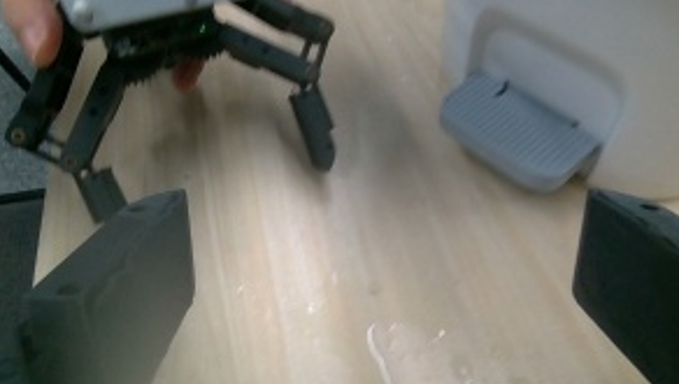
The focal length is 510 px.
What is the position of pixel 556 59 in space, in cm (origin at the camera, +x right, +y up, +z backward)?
(9.2, 5.6, -21.2)

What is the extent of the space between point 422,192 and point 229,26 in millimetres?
119

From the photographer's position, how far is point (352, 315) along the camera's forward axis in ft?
0.705

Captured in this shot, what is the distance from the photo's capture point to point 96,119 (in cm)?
21.1

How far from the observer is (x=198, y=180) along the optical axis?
0.859 feet

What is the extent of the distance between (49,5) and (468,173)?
199 millimetres

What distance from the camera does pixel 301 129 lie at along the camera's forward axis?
0.827ft

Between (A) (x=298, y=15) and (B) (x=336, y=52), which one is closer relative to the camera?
(A) (x=298, y=15)

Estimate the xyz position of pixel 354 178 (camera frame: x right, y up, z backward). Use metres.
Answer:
(0.008, 0.007, -0.258)

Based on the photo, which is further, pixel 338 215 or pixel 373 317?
pixel 338 215

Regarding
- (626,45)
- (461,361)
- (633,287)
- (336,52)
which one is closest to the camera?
(633,287)

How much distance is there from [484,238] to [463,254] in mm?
14

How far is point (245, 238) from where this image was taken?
9.46 inches

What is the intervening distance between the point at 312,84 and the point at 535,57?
0.102 metres

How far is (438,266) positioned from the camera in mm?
226

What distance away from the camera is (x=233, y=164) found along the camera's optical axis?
268mm

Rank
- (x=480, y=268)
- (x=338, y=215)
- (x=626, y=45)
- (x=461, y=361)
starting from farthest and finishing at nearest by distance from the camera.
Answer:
(x=338, y=215), (x=480, y=268), (x=461, y=361), (x=626, y=45)

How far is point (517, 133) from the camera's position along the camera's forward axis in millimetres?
229

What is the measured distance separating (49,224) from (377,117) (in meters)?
0.178

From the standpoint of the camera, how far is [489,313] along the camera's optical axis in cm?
21.2

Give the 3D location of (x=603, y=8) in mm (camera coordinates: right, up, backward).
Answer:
(92, 64, -175)

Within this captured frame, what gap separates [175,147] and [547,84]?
0.631ft

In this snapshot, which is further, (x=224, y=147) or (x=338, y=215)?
(x=224, y=147)
